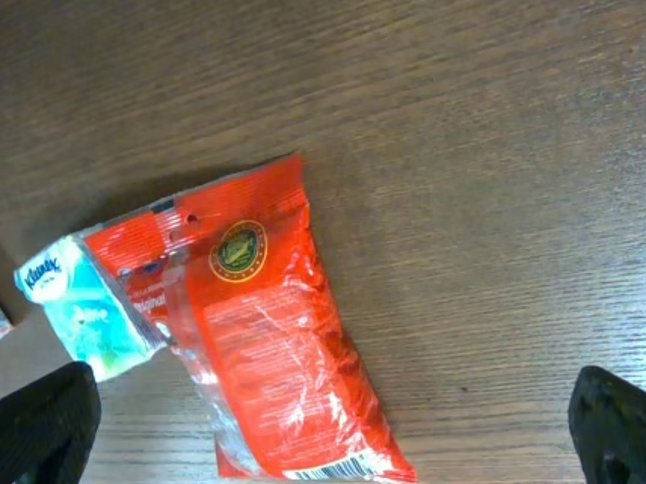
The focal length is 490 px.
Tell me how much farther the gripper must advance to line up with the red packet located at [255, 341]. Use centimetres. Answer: 9.5 centimetres
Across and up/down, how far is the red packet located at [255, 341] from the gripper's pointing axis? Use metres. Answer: 0.033 metres left, 0.067 metres down
